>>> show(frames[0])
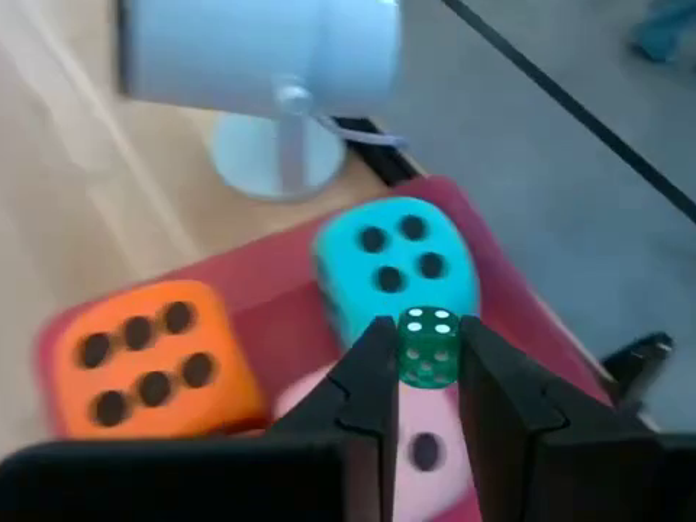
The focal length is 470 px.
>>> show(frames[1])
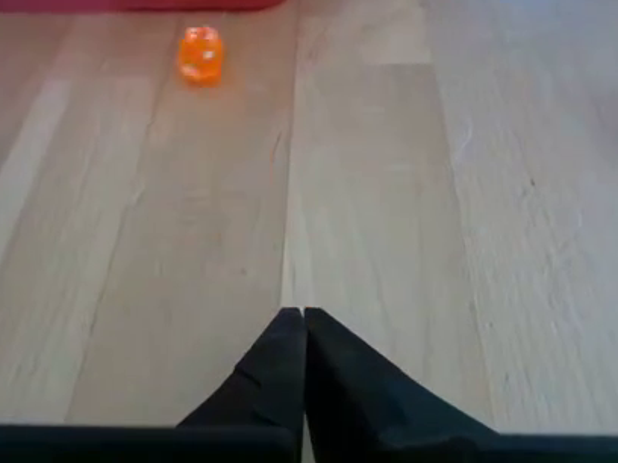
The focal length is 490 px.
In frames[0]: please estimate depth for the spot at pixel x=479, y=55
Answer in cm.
About 170.6 cm

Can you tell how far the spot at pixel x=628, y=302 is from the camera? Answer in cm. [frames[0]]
About 129.8 cm

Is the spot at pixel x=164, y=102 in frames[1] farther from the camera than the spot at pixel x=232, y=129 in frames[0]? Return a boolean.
False

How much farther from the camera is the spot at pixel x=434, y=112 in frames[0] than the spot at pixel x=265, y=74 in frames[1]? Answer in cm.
137.5 cm

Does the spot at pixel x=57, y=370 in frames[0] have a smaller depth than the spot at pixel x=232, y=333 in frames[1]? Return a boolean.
False

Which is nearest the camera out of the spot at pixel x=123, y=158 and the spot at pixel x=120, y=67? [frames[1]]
The spot at pixel x=123, y=158

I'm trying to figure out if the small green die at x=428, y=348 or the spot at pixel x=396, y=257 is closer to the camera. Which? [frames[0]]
The small green die at x=428, y=348

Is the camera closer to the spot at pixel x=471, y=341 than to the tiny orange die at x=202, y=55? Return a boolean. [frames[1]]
True

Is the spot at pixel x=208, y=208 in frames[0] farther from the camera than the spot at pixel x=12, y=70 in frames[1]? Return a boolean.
True

